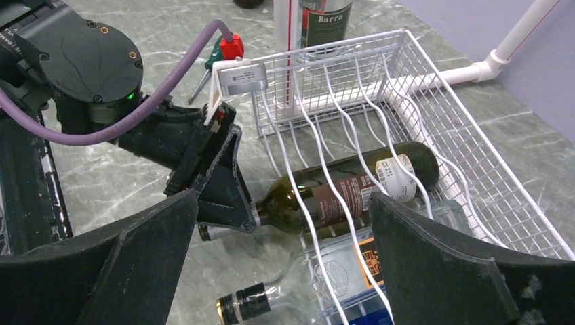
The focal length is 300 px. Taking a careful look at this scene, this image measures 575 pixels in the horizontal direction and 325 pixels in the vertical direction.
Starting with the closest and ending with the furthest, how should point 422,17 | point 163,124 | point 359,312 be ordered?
point 163,124 → point 359,312 → point 422,17

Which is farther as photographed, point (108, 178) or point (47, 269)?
point (108, 178)

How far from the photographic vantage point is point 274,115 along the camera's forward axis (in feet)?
1.50

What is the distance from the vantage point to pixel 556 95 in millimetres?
460

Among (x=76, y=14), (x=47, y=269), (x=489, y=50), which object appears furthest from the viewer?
(x=489, y=50)

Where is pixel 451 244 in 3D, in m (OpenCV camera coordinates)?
(0.043, 0.022, 0.079)

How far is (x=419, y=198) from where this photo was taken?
380 mm

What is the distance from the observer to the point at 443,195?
1.230ft

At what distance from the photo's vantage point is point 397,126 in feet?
1.47

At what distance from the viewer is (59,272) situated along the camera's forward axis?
0.208 ft

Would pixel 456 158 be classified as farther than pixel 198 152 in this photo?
Yes

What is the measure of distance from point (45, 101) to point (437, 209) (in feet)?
1.27

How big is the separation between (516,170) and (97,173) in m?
0.61

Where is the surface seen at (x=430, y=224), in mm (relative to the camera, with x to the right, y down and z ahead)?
(46, 21, 97)

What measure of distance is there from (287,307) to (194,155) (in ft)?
0.69

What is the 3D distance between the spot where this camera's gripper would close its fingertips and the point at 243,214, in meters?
0.17

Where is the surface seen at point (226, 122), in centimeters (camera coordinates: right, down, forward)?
(-5.9, -3.4, 26.3)

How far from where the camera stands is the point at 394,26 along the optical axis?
1.943ft

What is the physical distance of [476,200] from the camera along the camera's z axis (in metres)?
0.41

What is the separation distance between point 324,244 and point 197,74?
37.4 cm

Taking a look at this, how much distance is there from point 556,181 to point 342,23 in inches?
15.77

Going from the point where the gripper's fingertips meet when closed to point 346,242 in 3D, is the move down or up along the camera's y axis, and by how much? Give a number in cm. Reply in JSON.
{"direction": "down", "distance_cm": 6.5}

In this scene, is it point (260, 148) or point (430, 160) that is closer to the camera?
point (430, 160)

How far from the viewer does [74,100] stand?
0.19 m

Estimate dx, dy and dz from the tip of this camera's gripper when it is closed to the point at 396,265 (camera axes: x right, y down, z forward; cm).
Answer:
(4.4, 2.0, -4.1)

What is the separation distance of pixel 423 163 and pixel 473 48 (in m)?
0.33

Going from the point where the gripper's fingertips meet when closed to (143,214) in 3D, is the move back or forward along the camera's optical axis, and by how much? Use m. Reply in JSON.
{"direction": "back", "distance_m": 0.043}
